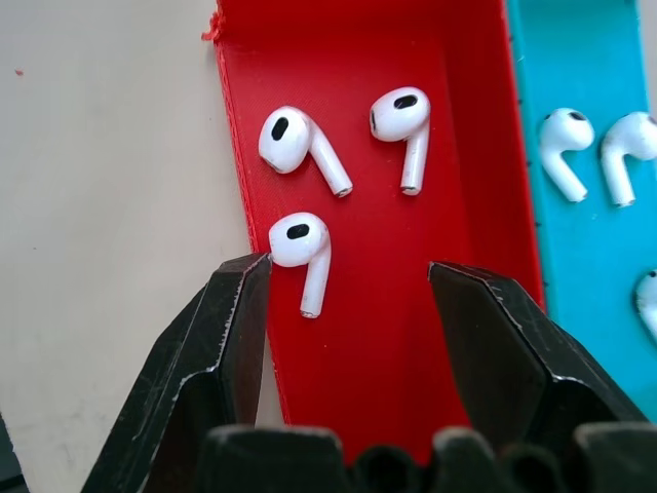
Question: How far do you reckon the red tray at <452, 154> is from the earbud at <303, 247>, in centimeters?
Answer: About 6.4 cm.

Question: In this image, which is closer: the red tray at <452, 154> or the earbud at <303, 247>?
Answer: The earbud.

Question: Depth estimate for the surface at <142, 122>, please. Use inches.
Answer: About 5.1 in.

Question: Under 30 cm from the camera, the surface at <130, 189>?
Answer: Yes.

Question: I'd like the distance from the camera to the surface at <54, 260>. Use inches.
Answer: About 4.9 in.

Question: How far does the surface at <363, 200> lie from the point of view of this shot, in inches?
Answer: About 5.4 in.

